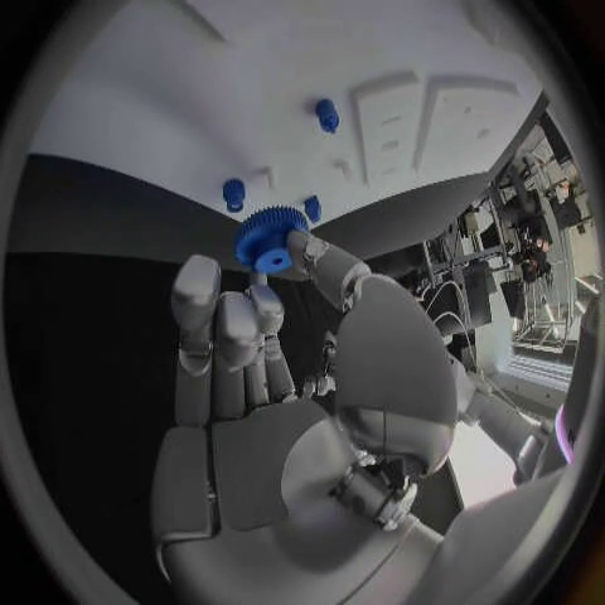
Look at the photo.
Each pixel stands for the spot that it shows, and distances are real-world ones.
The distance separating pixel (314, 150) and pixel (391, 204) is roughly 19.0 cm.
The distance from pixel (367, 150) to pixel (216, 224) is 18.9 cm.
Along the optical axis, pixel (216, 224) is offset behind pixel (357, 170) by 4.1 cm.
The segment joining pixel (204, 233) and pixel (357, 170) has a length of 20.5 cm.
From the viewpoint of this photo, pixel (334, 218) is 26.0 cm away.
Pixel (204, 233) appears at a camera distance of 21.0 cm.
How much farther pixel (391, 204) is than pixel (314, 150) from the camera: 12.0 cm.
Pixel (367, 150) appears at a camera distance of 12.4 cm.
